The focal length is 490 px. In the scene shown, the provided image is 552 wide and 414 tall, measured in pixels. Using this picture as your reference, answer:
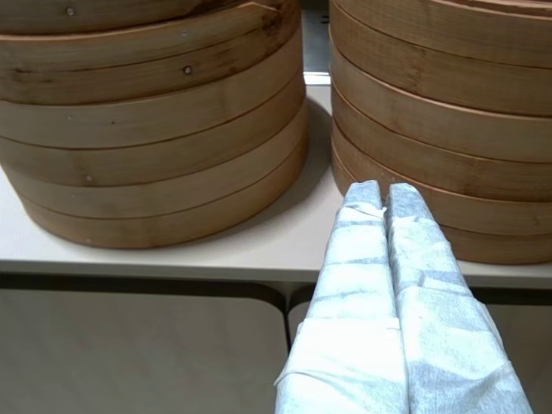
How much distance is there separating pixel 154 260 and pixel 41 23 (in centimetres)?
17.5

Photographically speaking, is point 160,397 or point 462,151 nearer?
point 462,151

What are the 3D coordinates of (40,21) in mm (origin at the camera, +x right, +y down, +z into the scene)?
(-120, -96, 272)

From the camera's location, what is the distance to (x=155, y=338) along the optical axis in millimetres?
437

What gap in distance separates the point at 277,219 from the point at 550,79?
0.721 ft

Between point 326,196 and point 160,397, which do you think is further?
point 160,397

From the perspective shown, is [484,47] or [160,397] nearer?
[484,47]

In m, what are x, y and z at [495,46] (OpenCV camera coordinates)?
(0.114, -0.084, 0.244)

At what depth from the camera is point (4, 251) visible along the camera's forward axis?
0.41 m

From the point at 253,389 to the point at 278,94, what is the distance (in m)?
0.28

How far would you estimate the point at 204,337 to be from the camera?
426 millimetres

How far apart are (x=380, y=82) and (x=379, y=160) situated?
5.8 cm

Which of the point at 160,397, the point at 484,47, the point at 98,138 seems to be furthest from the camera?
the point at 160,397

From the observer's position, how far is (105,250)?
39.3 cm

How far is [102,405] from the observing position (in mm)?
542

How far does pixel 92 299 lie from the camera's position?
1.359 feet

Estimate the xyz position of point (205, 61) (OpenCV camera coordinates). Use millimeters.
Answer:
(-41, -87, 303)

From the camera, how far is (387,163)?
325 millimetres

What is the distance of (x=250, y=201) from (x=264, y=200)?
15 mm

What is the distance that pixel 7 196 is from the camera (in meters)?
0.45

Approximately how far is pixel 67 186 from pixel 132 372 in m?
0.22

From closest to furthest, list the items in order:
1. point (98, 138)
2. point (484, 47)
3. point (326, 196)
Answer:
point (484, 47) < point (98, 138) < point (326, 196)

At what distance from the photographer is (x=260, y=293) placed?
38.0 centimetres
